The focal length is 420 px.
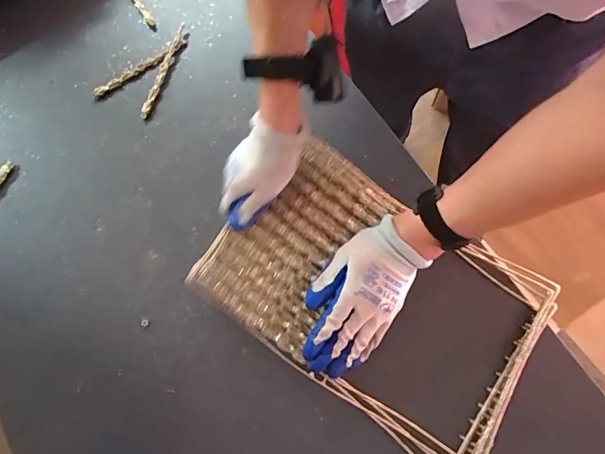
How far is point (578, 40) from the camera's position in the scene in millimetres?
499

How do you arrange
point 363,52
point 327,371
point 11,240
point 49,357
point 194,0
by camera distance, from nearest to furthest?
1. point 327,371
2. point 49,357
3. point 11,240
4. point 194,0
5. point 363,52

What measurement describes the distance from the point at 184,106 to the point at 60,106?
0.190m

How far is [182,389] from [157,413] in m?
0.038

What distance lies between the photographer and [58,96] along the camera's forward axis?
2.038 feet

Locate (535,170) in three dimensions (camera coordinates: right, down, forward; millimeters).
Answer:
(169, -41, 309)

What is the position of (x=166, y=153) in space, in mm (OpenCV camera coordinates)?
(-188, -101, 583)

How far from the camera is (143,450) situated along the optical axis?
50.0 centimetres

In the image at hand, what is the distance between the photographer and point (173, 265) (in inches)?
21.17

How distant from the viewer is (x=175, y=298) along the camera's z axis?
20.62 inches

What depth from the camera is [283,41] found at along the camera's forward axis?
0.418m

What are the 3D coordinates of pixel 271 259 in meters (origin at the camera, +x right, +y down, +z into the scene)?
(-0.035, 0.038, 0.484)

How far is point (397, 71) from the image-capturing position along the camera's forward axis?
68.2 cm

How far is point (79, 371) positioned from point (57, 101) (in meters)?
0.388

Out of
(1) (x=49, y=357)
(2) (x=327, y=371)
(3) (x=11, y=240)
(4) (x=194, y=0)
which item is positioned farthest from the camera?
(4) (x=194, y=0)

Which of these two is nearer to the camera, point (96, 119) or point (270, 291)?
point (270, 291)

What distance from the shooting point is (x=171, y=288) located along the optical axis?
0.528 metres

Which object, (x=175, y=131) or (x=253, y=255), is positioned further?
(x=175, y=131)

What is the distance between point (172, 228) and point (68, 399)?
0.759ft

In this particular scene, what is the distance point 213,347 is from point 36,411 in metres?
0.207

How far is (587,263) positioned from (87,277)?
124.8cm

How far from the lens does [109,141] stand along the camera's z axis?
1.969 ft

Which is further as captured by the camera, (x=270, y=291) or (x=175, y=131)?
(x=175, y=131)
